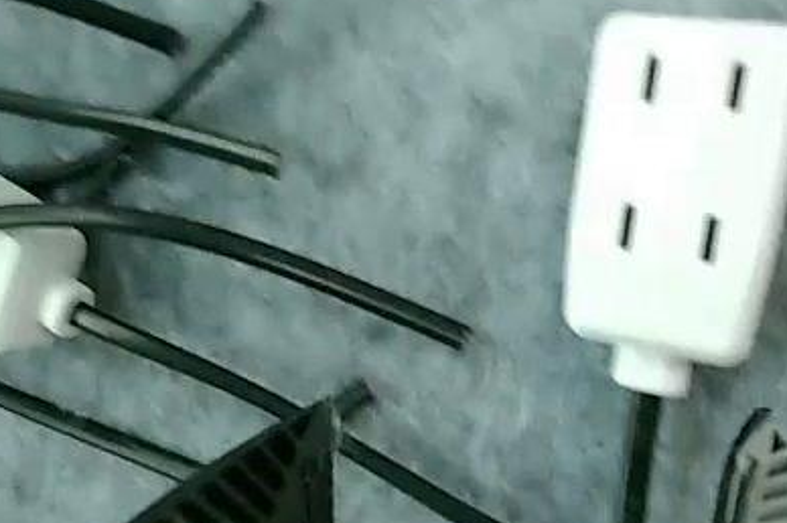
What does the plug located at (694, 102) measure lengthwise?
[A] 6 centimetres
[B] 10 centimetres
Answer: A
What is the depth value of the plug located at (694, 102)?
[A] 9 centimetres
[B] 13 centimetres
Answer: B
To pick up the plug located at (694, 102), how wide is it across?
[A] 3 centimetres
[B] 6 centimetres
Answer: A
